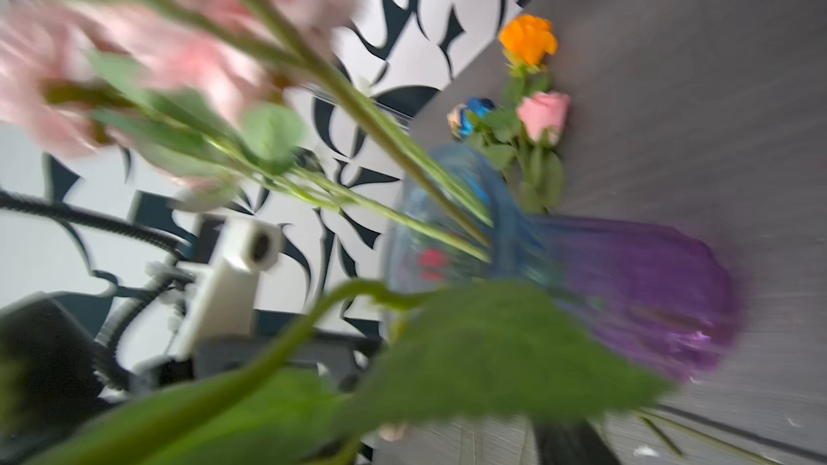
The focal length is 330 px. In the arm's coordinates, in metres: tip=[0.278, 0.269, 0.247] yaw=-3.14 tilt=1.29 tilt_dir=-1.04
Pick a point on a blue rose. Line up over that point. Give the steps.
Blue rose: pixel (475, 107)
Spot straight below the gripper: (780, 390)
Gap right in the image ≈ -0.193 m
Gap up in the image ≈ 0.341 m
Image right, in the arm's axes = (cos(yaw), sin(yaw)) = (cos(-3.14), sin(-3.14)) = (-1.000, -0.002)
Image up, in the arm's axes = (-sin(yaw), cos(yaw)) = (0.002, -1.000)
Move = gap right × image right + gap up × image up = -0.193 × (-1.000, -0.002) + 0.341 × (0.002, -1.000) = (0.194, -0.341) m
Goal = tip + move = (0.278, 0.269) + (0.194, -0.341) = (0.472, -0.072) m
Distance to move = √(0.194² + (-0.341)²) = 0.392 m
Lined up to begin with (within 0.02 m)? 0.392 ≥ 0.02, so no
